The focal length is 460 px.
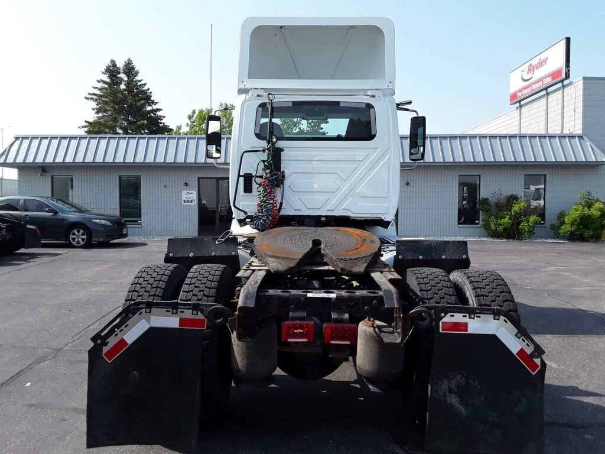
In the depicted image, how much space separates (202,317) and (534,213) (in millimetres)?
17108

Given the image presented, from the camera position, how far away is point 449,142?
674 inches

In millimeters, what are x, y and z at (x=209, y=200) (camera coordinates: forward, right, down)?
(17734, -3619, -1023)

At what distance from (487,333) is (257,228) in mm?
2398

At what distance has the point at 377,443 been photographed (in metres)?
3.05

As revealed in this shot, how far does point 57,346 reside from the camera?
5.08m

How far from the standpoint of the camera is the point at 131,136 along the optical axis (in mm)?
17766

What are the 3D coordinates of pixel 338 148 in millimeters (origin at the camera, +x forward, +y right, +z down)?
(4527, 361, -777)

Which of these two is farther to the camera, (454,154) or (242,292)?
(454,154)

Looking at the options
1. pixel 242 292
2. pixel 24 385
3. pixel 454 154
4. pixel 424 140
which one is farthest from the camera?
pixel 454 154

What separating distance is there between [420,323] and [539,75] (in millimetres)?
22295

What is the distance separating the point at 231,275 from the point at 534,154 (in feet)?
53.7

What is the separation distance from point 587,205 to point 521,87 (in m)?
8.50

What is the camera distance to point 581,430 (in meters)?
3.23

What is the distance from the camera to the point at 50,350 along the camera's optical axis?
4.96 metres

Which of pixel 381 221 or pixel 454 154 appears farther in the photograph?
pixel 454 154

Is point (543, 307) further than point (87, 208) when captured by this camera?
No

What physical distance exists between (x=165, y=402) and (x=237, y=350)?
50 centimetres

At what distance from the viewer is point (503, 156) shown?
54.4ft

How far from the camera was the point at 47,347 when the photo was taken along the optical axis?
5.06m

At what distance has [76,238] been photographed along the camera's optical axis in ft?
45.3

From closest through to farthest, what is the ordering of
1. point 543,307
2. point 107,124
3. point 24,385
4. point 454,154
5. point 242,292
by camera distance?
point 242,292, point 24,385, point 543,307, point 454,154, point 107,124

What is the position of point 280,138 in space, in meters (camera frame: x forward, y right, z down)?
(4.59, -0.22, -0.90)
